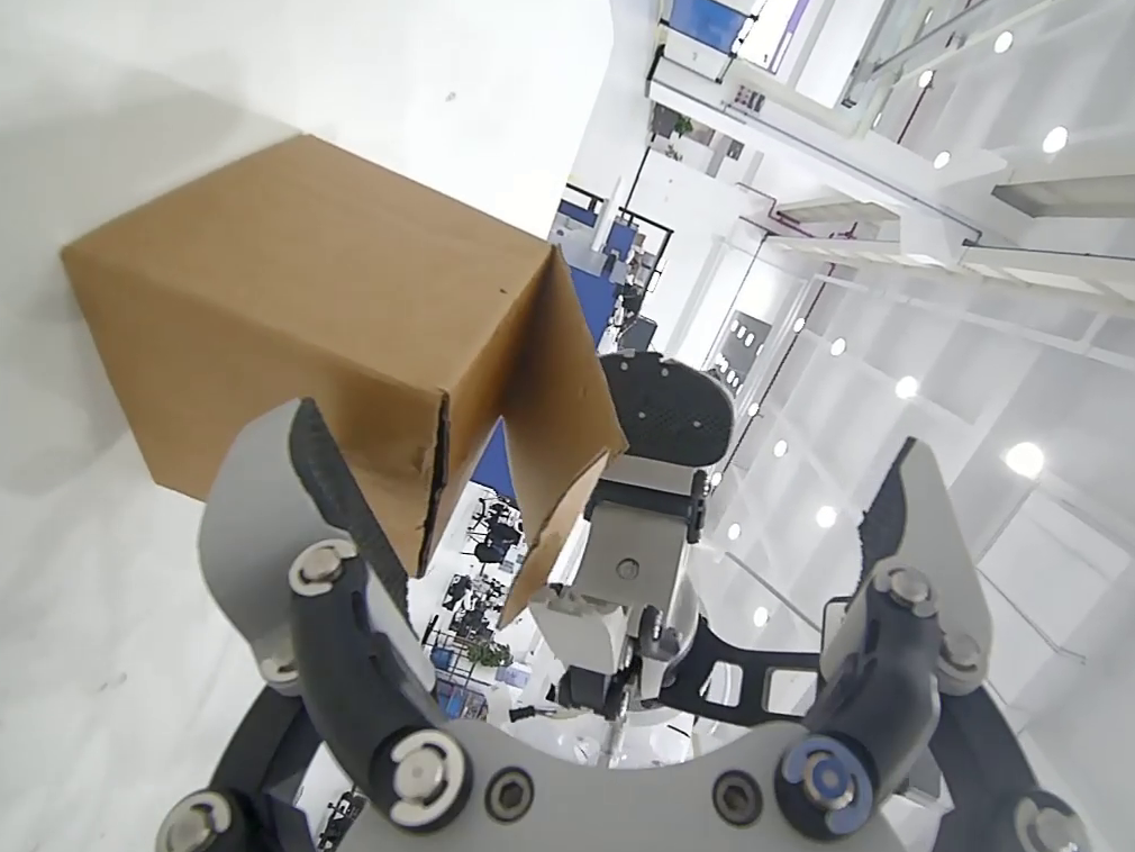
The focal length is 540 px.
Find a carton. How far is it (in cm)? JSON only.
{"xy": [291, 322], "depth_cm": 10.6}
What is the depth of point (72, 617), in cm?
13.5
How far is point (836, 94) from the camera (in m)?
7.082
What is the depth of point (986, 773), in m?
0.069
